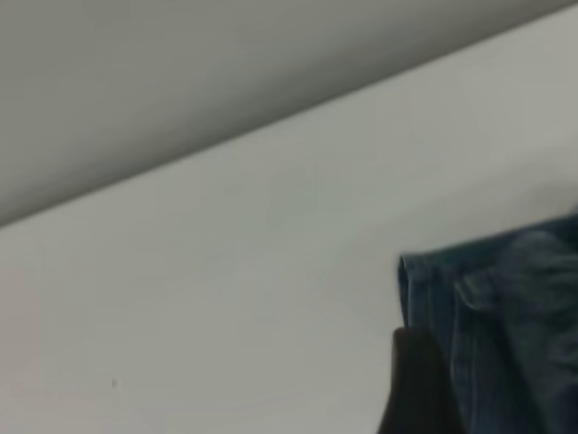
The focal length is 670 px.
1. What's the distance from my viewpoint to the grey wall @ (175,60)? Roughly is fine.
About 20 inches.
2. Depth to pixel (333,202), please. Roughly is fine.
About 19 inches.
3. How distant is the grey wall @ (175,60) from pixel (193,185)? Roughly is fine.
About 4 inches.
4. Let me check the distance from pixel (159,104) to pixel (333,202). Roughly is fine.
About 6 inches.
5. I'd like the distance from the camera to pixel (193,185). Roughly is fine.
About 21 inches.
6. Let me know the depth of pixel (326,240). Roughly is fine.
About 19 inches.
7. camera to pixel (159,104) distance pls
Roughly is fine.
About 21 inches.
